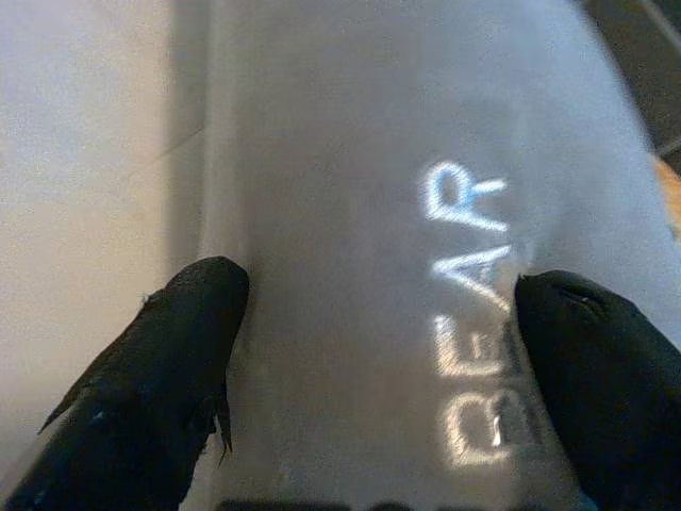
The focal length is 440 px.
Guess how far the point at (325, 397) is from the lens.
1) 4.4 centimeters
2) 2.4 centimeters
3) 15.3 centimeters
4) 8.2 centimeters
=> 4)
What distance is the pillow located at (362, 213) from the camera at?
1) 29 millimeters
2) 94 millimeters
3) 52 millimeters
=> 2)
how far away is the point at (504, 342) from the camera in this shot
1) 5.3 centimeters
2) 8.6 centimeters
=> 2)
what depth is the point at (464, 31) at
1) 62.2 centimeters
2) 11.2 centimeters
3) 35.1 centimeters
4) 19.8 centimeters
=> 2)
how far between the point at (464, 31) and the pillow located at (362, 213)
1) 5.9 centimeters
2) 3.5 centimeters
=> 1)
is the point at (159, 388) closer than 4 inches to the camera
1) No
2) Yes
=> 2)
